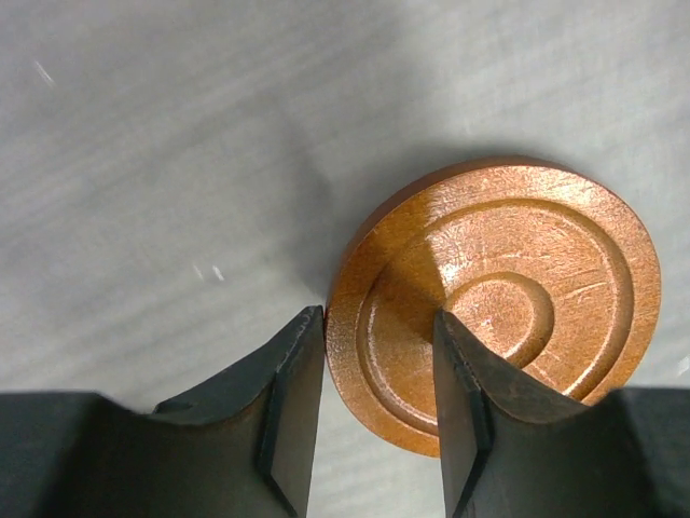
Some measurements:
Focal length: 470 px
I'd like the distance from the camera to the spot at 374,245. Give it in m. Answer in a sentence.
The depth of the spot at 374,245 is 0.139 m.

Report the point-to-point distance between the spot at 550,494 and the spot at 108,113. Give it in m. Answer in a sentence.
The spot at 108,113 lies at a distance from the spot at 550,494 of about 0.144 m.

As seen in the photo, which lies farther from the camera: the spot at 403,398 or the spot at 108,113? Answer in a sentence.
Of the pair the spot at 403,398 and the spot at 108,113, the one farther out is the spot at 403,398.

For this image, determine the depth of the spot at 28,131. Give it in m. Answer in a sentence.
Looking through the camera, the spot at 28,131 is about 0.142 m away.

